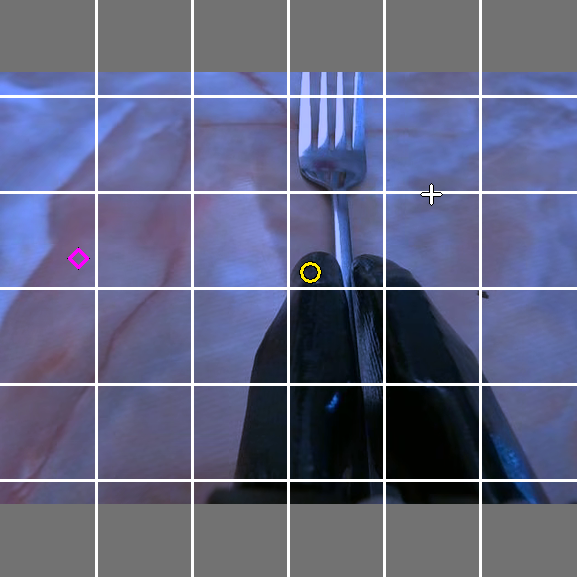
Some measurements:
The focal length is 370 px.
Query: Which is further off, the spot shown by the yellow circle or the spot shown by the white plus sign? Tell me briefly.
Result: Farther: the spot shown by the white plus sign
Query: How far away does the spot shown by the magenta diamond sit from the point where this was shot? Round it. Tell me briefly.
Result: Close to 0.11 metres.
